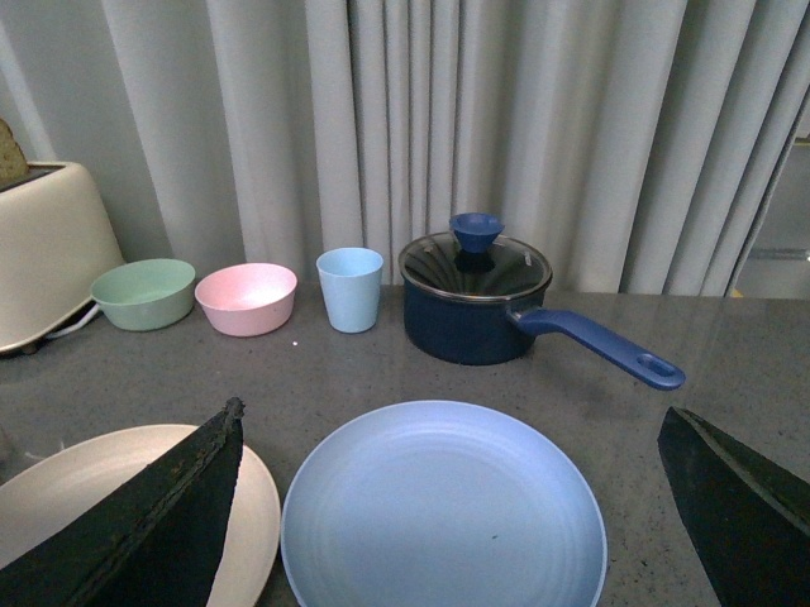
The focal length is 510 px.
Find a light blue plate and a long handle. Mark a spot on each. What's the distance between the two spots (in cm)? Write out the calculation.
Light blue plate: at (432, 502), depth ≈ 38.5 cm
Long handle: at (660, 373), depth ≈ 37.3 cm
Offset in the image plane ≈ 19.6 cm
Depth offset = 38.5 − 37.3 = 1.2 cm
Distance = √(offset in the image plane² + depth offset²) = √(19.6² + 1.2²) = 19.6 cm
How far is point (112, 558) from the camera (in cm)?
6.3
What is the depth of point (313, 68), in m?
0.56
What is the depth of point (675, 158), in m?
0.59
